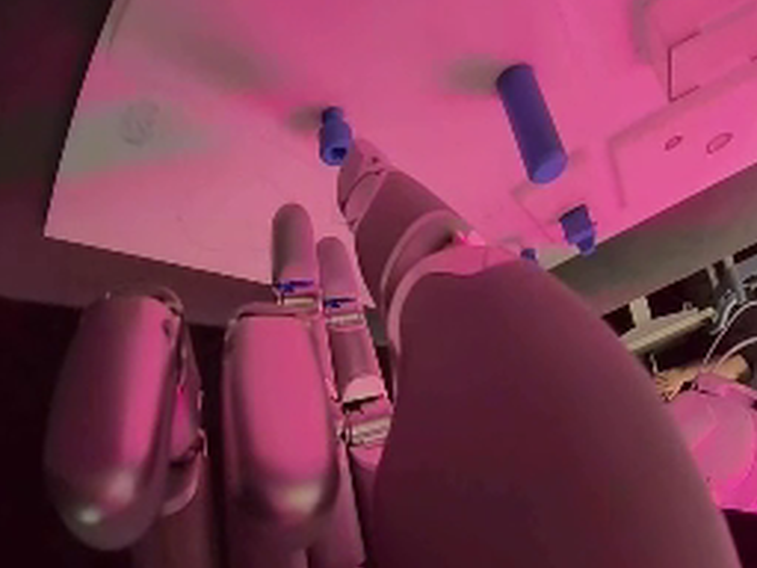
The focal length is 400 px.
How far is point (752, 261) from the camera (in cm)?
118.3
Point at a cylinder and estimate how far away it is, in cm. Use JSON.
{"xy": [518, 93], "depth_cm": 13.9}
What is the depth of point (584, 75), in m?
0.167
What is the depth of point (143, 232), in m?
0.173
